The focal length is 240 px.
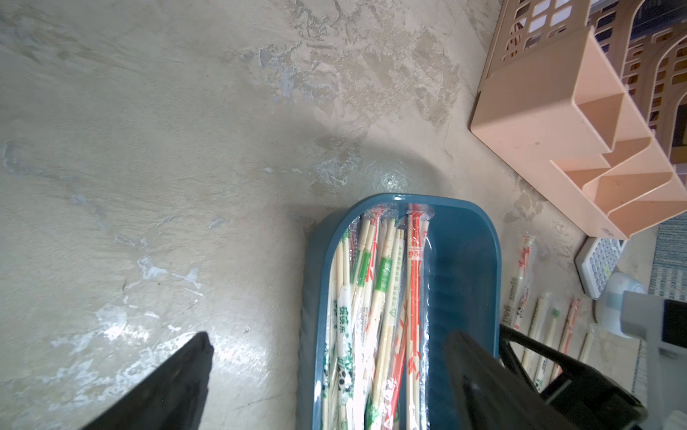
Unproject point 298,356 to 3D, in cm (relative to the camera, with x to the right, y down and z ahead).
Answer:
(-3.0, 11.2, 19.7)

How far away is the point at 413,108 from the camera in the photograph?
248mm

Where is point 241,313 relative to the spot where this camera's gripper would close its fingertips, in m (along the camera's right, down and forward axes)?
(-0.070, 0.022, 0.085)

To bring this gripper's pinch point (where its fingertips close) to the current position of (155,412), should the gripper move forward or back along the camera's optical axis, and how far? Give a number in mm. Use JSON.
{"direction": "back", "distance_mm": 33}

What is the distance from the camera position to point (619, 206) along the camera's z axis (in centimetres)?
32.4

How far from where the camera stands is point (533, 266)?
1.111ft

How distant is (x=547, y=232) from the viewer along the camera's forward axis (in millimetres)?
354

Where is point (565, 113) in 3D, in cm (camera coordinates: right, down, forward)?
(19.3, -7.6, 20.1)

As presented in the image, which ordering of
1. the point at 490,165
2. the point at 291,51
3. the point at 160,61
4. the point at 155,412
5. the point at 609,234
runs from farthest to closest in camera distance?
the point at 609,234
the point at 490,165
the point at 291,51
the point at 160,61
the point at 155,412

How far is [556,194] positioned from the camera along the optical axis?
0.322m

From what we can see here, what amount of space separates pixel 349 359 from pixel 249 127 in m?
0.189

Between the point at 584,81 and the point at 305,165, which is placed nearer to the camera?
the point at 305,165

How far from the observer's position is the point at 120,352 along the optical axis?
0.150 m

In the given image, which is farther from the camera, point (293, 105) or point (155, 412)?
point (293, 105)

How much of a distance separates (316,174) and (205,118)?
8.9 cm

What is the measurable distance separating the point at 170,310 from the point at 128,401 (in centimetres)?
11.7

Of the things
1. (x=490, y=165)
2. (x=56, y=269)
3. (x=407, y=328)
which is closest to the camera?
(x=56, y=269)

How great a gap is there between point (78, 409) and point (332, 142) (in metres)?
0.234

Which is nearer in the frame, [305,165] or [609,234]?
[305,165]

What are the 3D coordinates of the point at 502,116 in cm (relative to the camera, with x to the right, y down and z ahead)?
(16.8, -8.8, 24.1)

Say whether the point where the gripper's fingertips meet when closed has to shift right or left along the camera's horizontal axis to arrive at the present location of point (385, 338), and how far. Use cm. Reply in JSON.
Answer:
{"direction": "right", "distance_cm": 4.6}

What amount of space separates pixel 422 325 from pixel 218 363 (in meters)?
0.191

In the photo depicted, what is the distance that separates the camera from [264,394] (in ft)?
0.613

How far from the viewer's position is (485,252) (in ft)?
0.675

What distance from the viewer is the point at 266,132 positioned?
0.188 m

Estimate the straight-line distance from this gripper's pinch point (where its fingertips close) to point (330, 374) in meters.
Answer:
0.120
